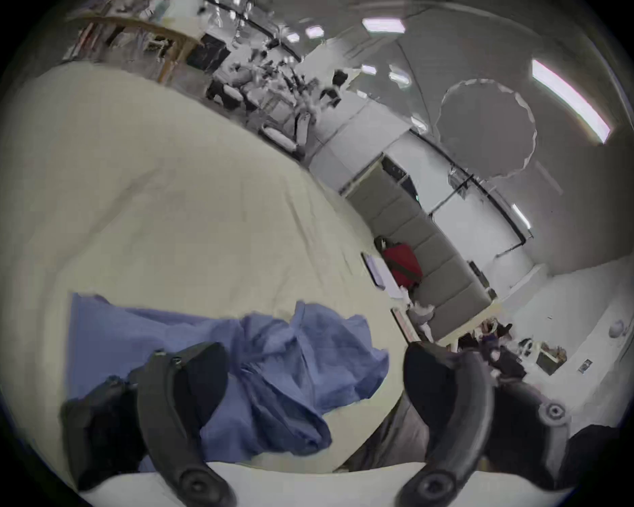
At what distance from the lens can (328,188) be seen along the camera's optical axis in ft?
3.817

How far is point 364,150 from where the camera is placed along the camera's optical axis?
2.658m

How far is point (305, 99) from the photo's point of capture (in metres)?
1.771

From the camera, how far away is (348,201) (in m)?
1.351

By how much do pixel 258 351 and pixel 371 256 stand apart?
746 mm

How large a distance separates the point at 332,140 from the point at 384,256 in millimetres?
2894

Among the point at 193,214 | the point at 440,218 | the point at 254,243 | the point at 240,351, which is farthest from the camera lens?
the point at 440,218

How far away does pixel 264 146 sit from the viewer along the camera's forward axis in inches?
31.69

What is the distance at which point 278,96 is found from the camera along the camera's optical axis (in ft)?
9.581

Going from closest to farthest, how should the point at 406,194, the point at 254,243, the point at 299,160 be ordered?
the point at 254,243 → the point at 406,194 → the point at 299,160

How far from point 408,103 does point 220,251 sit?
31.447 ft

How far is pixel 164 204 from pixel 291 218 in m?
0.324

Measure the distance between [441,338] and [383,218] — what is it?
2.524 feet

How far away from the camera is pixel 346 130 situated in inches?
113.54

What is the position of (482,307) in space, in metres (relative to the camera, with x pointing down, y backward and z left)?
(0.256, -0.676, -0.795)

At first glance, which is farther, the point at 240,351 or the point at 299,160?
the point at 299,160

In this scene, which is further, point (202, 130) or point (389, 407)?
point (202, 130)

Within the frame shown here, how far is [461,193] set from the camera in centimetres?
520.6

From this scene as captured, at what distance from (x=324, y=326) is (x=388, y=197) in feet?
3.611

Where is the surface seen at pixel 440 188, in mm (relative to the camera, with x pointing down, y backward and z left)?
(-2298, -5624, -4337)

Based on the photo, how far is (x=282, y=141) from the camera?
6.982 feet

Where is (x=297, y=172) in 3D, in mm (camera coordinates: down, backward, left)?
(-402, -892, 98)

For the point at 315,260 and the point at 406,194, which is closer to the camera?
the point at 315,260
